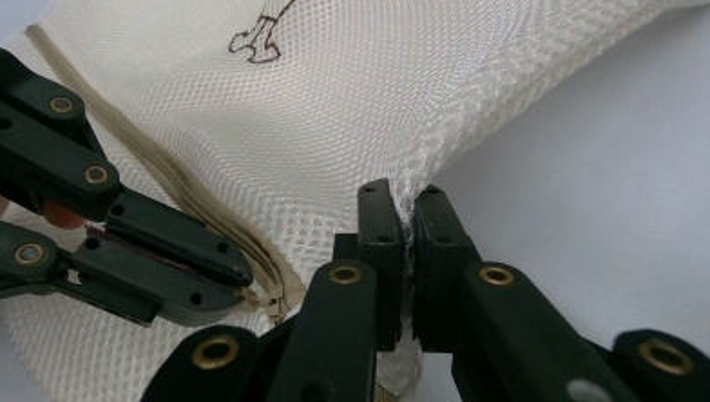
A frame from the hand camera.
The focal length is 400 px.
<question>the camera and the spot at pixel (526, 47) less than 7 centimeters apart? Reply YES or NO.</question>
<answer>NO.</answer>
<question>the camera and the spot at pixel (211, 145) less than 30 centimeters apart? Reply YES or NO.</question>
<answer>YES.</answer>
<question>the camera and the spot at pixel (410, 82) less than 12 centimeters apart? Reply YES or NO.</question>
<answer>NO.</answer>
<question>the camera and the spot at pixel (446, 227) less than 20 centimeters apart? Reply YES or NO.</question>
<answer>YES.</answer>
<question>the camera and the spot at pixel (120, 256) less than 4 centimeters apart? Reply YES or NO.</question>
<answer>NO.</answer>
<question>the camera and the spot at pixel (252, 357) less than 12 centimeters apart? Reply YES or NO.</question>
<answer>YES.</answer>
